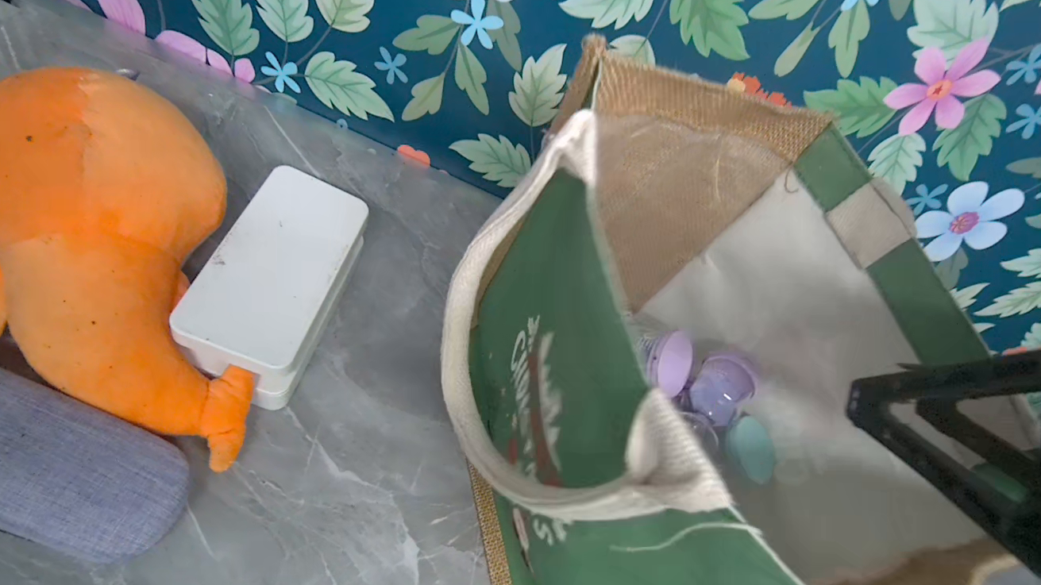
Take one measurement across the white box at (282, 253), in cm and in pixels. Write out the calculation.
Actual size ≈ 14.1 cm
Endpoints: (223, 371), (320, 180)
Apparent size = √((320 − 223)² + (371 − 180)²) = 214 px
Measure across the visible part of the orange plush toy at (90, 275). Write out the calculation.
Actual size ≈ 17.7 cm
Endpoints: (63, 67), (108, 412)
Apparent size = √((108 − 63)² + (412 − 67)²) = 348 px
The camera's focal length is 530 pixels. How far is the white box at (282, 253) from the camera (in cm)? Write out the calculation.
Distance from the camera = focal length × actual size ÷ apparent size = 530 × 14.1 ÷ 214 = 34.9 cm
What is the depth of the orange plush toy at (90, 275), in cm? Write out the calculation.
Distance from the camera = focal length × actual size ÷ apparent size = 530 × 17.7 ÷ 348 = 27.0 cm
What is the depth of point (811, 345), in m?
0.35
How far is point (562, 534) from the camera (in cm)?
25.6
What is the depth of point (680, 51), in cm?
42.5
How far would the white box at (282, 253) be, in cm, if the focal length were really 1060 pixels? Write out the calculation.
Distance from the camera = focal length × actual size ÷ apparent size = 1060 × 14.1 ÷ 214 = 69.8 cm
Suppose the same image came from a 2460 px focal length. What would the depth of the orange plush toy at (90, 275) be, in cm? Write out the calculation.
Distance from the camera = focal length × actual size ÷ apparent size = 2460 × 17.7 ÷ 348 = 125.1 cm
